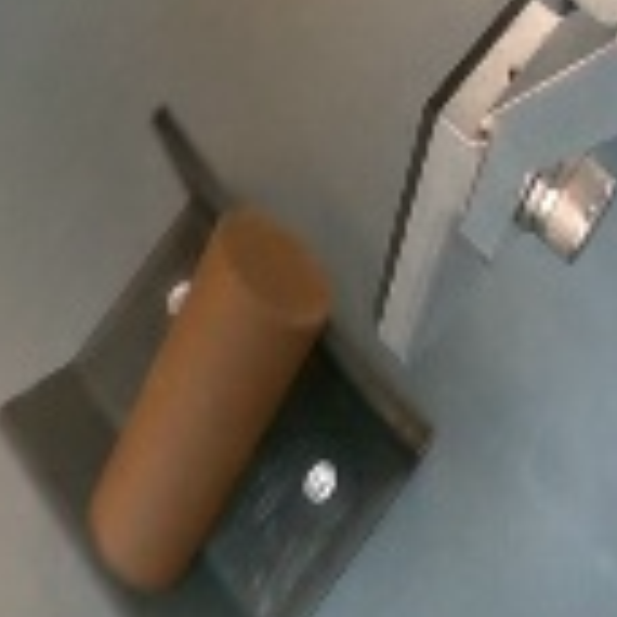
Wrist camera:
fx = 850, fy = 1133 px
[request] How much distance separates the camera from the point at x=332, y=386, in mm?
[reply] 330
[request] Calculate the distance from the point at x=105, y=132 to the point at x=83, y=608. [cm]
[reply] 15.1
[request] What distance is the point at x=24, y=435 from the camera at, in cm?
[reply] 30.6
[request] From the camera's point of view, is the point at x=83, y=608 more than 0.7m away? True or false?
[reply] False
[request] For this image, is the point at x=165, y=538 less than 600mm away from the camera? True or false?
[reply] True
